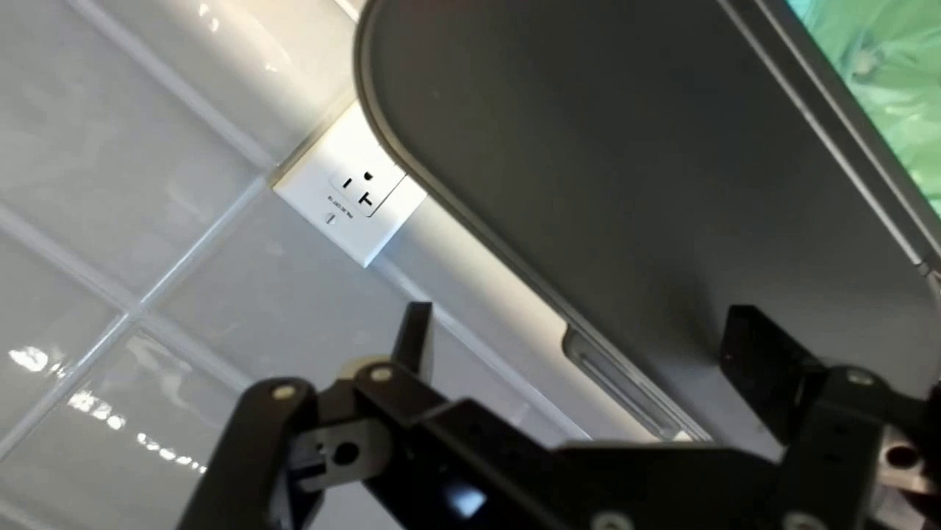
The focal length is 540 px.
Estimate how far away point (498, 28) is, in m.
0.153
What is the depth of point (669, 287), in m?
0.174
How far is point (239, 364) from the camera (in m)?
0.309
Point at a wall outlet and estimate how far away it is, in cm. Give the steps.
Position in the image: (344, 185)
Edge pixels: (314, 145), (400, 224)
Size in the image = sqrt((400 - 314)^2 + (224 - 145)^2) = 117 px
Actual size: about 6.8 cm
Distance from the camera = focal length * actual size / size in the image = 540 * 6.8 / 117 = 31.4 cm
